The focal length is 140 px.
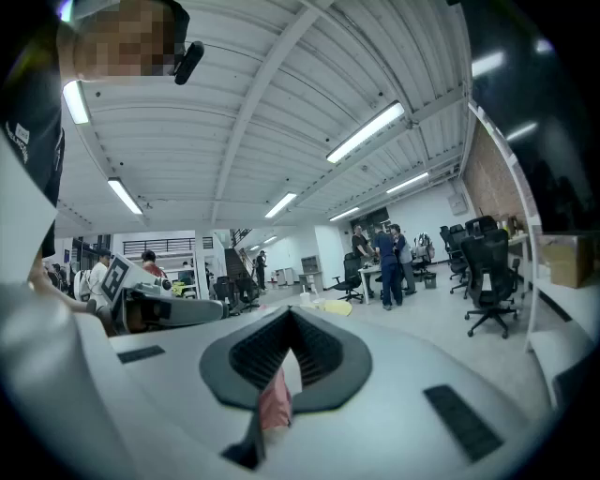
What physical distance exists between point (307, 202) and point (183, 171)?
3.120 meters

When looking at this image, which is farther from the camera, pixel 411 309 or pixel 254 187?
pixel 254 187

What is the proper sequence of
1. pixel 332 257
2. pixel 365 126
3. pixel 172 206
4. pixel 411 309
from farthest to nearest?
pixel 332 257
pixel 172 206
pixel 411 309
pixel 365 126

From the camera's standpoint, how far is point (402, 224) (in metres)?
4.350

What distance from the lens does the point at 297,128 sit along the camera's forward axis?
5.635 ft

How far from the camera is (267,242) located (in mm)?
5079

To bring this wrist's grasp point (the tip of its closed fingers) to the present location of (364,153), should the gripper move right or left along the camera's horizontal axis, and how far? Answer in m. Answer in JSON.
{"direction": "right", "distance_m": 1.253}

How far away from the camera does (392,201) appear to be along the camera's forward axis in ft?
14.212

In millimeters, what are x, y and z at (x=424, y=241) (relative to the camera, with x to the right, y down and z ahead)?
(3400, 43, 2919)

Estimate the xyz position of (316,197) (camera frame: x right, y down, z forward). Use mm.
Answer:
(648, -1198, 3878)

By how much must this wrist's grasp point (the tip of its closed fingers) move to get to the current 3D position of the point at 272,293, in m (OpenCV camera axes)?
(-0.692, 1.751, 4.416)

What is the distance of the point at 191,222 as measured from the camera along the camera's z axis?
355.4 centimetres

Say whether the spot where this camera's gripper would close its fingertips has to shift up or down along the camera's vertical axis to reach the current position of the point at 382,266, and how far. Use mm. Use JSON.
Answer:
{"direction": "down", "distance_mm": 411}

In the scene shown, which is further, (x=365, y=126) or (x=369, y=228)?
(x=369, y=228)

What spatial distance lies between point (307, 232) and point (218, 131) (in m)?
3.867

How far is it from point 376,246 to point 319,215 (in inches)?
111.30

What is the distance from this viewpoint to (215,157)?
1.858m

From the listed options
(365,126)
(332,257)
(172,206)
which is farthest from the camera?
(332,257)

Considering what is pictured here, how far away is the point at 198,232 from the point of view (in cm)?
371.9

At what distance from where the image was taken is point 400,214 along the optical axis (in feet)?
14.369

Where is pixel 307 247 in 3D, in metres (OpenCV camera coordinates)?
(0.498, 0.282, 4.820)

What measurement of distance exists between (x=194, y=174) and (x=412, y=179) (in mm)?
4905

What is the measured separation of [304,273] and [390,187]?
12.555 ft

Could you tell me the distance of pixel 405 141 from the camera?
2.035m

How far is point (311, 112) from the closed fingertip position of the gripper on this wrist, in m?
2.218

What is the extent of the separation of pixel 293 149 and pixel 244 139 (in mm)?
809

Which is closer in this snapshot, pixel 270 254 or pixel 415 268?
pixel 415 268
